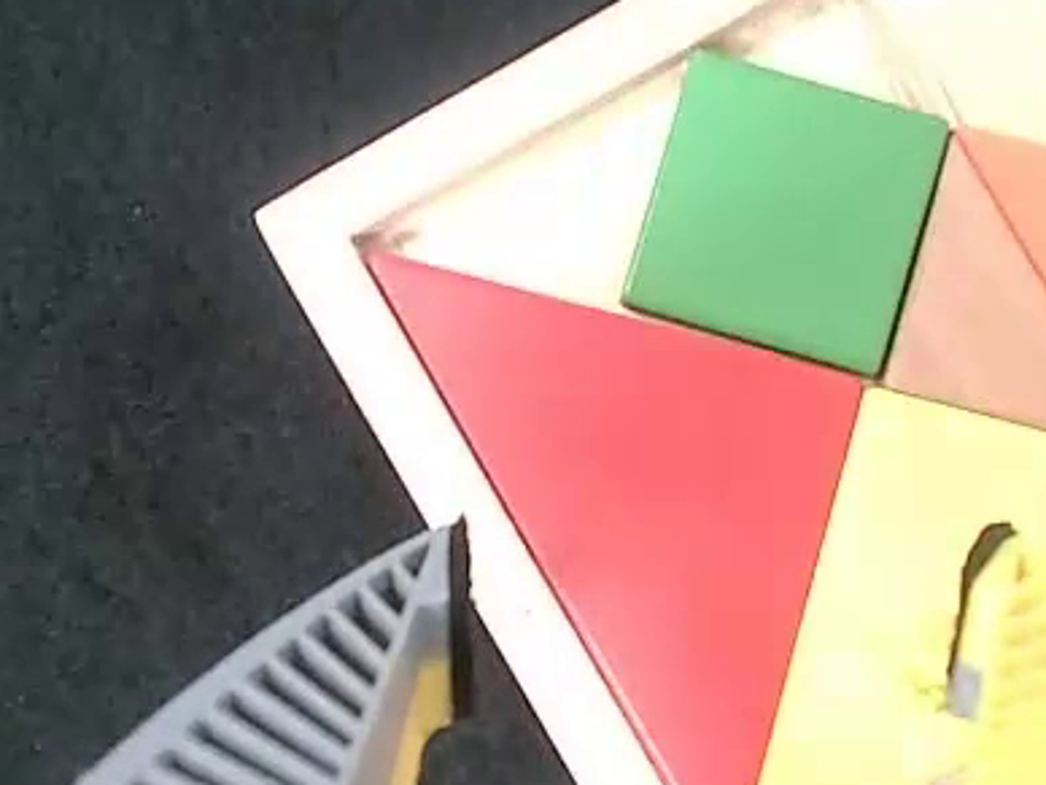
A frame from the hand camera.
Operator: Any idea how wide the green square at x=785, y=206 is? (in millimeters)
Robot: 35 millimeters
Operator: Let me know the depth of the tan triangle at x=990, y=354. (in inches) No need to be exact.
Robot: 6 inches
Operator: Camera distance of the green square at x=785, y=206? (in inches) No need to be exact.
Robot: 6 inches
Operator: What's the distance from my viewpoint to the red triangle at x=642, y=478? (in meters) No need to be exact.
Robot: 0.16 meters
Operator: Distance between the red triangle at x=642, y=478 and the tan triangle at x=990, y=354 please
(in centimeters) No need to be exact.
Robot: 5 centimeters
